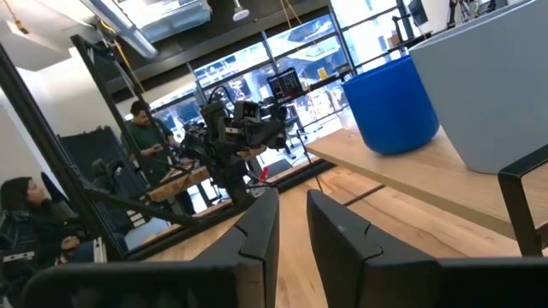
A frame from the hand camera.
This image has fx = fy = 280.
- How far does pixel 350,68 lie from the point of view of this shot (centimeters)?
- Pixel 350,68 sits about 447.0 centimeters away.
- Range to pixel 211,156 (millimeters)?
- It's about 733 millimeters away.
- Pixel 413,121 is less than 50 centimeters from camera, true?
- Yes
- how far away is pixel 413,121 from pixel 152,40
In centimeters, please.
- About 463.6 centimeters.
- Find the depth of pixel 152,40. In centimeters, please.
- I'd say 414.2 centimeters.
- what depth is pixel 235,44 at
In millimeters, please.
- Close to 4360 millimeters.
